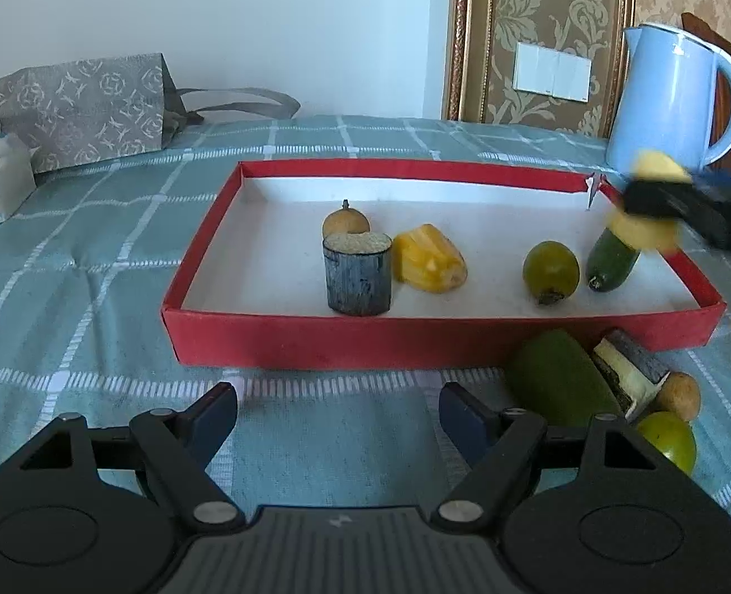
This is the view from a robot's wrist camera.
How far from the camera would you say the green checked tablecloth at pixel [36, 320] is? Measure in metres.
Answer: 0.192
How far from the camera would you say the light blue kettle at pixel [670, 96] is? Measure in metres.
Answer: 0.396
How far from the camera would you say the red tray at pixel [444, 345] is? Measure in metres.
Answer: 0.177
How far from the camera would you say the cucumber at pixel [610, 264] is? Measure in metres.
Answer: 0.235
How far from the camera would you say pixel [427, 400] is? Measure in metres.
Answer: 0.177
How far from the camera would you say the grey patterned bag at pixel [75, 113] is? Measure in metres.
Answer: 0.359
